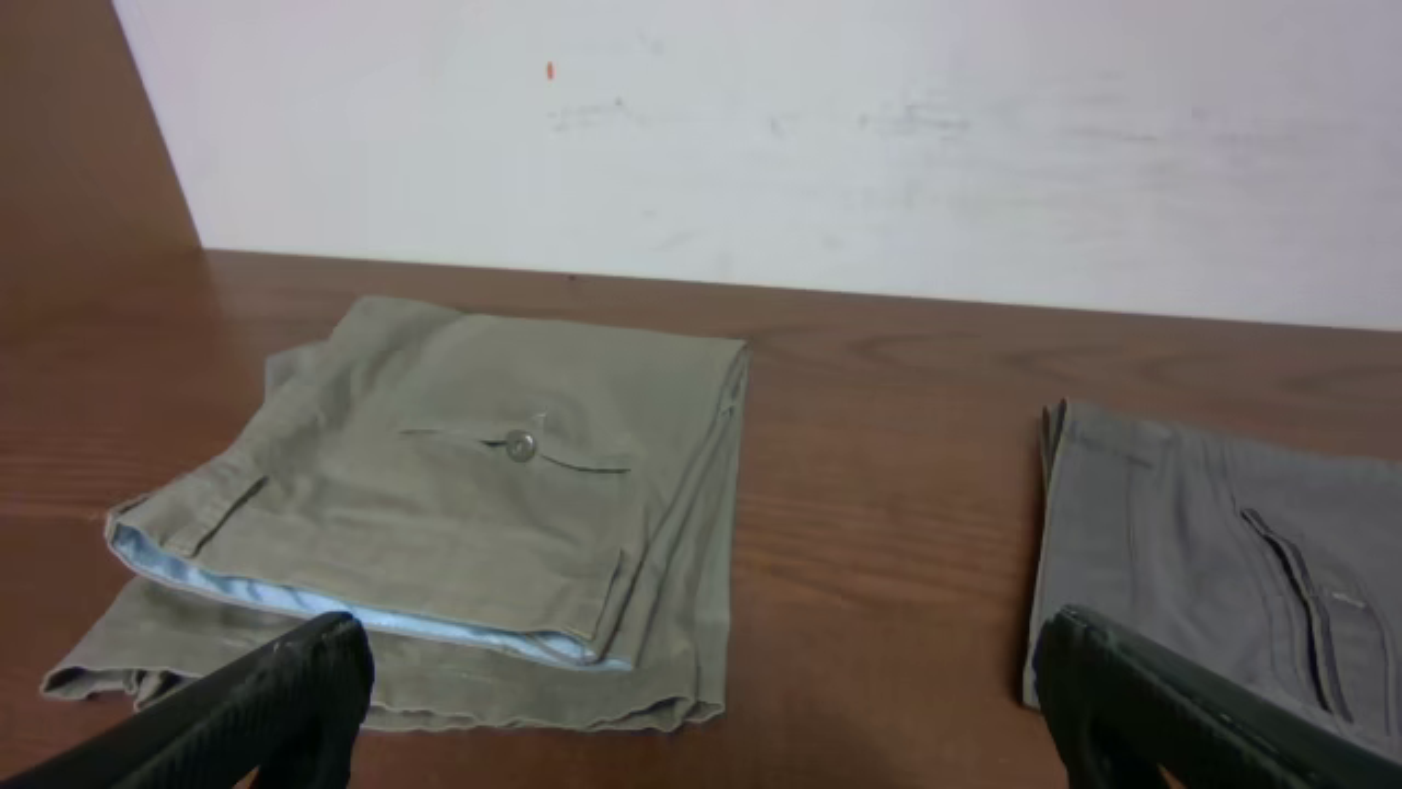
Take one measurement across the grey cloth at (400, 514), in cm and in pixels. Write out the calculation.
Physical size ≈ 25.2 cm
Endpoints: (157, 491), (728, 545)
Size in the image = sqrt((728 - 157)^2 + (545 - 491)^2) = 574 px
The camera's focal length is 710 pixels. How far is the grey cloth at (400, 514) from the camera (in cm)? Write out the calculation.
Distance from the camera = focal length * physical size / size in the image = 710 * 25.2 / 574 = 31.2 cm
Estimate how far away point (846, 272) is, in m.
0.59
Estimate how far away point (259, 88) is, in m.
0.56
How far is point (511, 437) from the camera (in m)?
0.37
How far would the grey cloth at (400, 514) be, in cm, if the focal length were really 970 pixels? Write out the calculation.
Distance from the camera = focal length * physical size / size in the image = 970 * 25.2 / 574 = 42.6 cm
